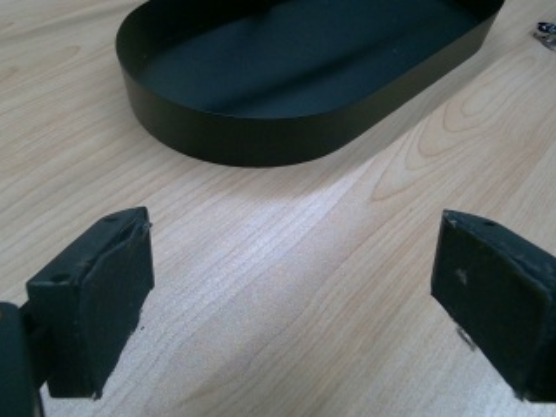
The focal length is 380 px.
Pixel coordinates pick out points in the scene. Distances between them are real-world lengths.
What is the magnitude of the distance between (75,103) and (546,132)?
273 millimetres

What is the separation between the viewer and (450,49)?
23.5 cm

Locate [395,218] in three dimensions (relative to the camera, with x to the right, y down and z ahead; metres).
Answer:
(0.053, 0.004, 0.176)

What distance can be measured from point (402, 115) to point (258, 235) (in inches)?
4.79

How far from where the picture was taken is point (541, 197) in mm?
190

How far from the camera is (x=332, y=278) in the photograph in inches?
6.02

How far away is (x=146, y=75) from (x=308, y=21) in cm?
13.7

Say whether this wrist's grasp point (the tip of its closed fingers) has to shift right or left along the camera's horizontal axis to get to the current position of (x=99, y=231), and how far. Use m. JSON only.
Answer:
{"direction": "left", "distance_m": 0.041}

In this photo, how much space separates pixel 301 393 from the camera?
125 millimetres

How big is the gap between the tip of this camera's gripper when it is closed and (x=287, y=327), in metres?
0.04

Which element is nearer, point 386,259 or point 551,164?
point 386,259

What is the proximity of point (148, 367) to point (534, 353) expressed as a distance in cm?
11.0

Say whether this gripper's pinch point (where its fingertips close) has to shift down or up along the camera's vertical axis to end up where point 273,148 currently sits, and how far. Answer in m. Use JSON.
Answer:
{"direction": "up", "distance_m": 0.036}

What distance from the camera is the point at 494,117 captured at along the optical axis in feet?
0.76

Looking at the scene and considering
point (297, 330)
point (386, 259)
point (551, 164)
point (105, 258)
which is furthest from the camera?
point (551, 164)

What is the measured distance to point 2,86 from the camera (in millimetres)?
218

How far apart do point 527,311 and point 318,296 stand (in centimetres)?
8.5

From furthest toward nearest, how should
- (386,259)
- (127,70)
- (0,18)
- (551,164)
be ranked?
(0,18) → (551,164) → (127,70) → (386,259)

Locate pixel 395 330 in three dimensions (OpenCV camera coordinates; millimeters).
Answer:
(43, 45, 141)

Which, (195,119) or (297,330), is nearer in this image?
(297,330)

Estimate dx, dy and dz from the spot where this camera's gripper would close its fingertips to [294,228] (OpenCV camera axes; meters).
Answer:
(0.004, 0.001, 0.054)

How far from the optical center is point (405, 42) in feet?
0.93

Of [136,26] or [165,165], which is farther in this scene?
[136,26]

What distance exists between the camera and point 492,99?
24.3 cm

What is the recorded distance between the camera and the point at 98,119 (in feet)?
0.67

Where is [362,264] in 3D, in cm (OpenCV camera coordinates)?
(3.5, 2.3, 15.8)
